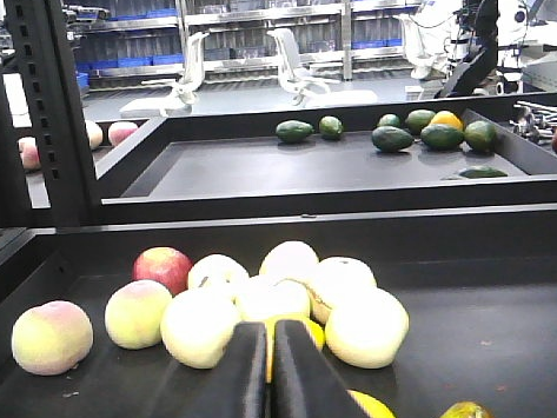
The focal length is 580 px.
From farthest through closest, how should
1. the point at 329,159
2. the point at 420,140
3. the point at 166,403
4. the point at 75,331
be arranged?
1. the point at 420,140
2. the point at 329,159
3. the point at 75,331
4. the point at 166,403

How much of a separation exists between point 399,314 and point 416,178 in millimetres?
618

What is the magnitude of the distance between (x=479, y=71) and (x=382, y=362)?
207.7 cm

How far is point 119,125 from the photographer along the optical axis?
154.9 centimetres

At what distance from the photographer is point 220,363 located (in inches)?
3.74

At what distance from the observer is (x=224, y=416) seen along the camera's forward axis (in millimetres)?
80

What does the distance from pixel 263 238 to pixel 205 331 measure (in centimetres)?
25.0

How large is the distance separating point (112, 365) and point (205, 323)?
0.13 m

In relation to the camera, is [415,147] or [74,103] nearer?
[74,103]

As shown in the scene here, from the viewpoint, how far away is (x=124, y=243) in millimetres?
819

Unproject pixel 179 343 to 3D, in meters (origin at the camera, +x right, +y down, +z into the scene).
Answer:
(-0.099, 0.135, 0.580)

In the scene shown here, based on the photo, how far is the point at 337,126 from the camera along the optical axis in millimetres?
1479

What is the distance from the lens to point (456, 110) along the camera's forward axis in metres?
1.52

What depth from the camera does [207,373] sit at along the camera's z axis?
0.60 metres

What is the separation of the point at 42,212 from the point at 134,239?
21.2 cm

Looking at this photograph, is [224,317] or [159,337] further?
[159,337]

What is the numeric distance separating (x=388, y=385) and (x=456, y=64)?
2.30 metres

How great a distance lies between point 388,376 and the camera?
0.57 meters

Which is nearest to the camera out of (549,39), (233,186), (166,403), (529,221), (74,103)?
(166,403)

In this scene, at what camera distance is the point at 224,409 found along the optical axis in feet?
0.27

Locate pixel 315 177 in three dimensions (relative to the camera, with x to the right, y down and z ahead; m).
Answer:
(0.074, -0.065, 1.197)

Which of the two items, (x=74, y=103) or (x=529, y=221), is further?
(x=74, y=103)

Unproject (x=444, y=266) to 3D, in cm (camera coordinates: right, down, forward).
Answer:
(22.4, 7.8, 79.4)
